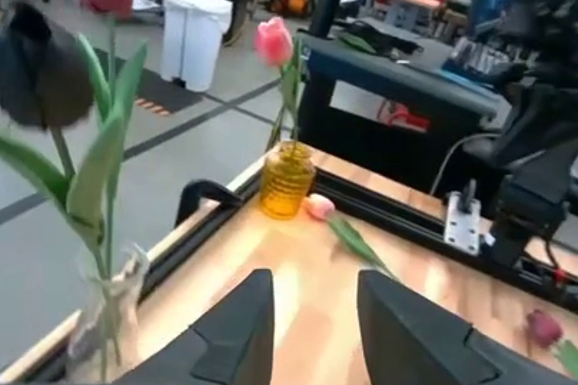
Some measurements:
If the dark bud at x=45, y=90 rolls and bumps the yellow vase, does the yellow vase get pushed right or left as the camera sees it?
Right

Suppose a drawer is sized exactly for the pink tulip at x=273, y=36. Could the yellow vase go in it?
No

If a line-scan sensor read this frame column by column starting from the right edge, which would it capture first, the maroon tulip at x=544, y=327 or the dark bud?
The maroon tulip

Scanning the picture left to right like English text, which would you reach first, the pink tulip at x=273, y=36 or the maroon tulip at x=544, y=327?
The pink tulip

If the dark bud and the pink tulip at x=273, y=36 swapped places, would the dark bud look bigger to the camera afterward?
No

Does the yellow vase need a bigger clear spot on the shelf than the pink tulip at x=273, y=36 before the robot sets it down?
Yes

